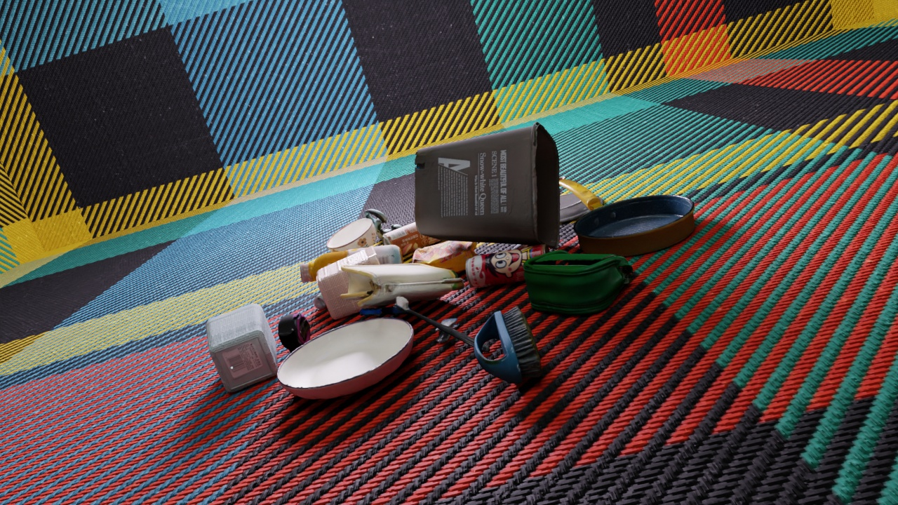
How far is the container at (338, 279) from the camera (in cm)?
112.6
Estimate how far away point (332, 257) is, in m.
1.169
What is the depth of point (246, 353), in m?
0.928
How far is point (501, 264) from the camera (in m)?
1.010
